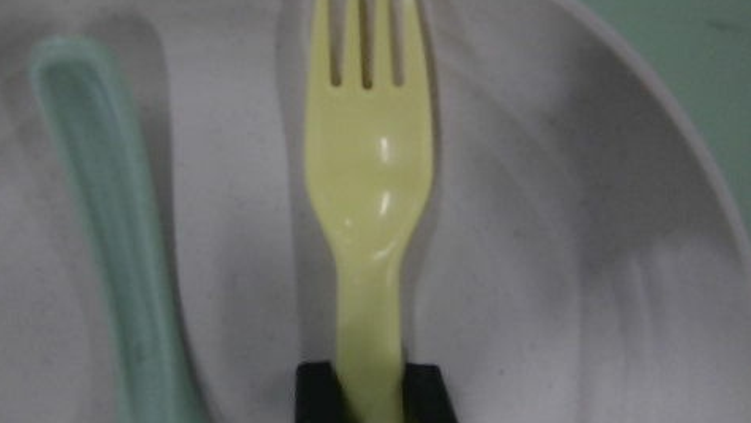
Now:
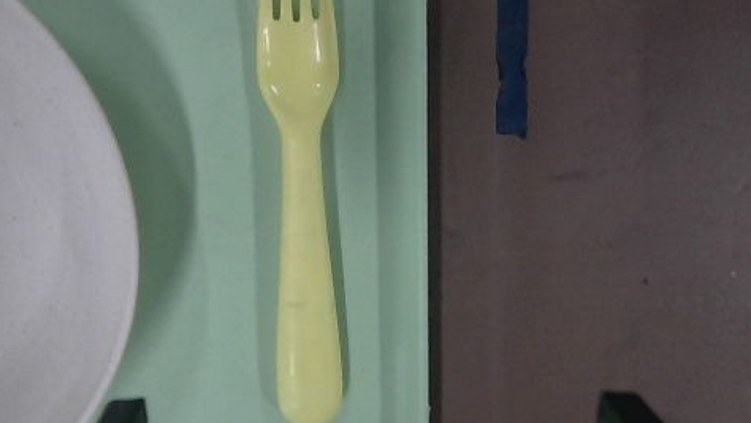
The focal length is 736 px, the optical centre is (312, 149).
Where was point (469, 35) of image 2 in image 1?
out of view
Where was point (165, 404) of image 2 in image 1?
out of view
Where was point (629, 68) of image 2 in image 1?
out of view
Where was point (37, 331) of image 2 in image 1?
out of view
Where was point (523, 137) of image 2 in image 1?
out of view
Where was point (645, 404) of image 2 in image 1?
on the gripper
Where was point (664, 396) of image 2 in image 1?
out of view
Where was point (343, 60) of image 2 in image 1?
out of view
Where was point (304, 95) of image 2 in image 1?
out of view
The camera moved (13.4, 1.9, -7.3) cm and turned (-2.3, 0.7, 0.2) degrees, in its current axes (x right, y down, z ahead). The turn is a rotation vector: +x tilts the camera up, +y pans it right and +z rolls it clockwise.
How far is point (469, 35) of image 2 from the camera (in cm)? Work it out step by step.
In image 1: out of view, so can't triangulate
Depth by eye ≈ 23.6 cm
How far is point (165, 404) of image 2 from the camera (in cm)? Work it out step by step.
In image 1: out of view, so can't triangulate
Depth by eye ≈ 25.2 cm
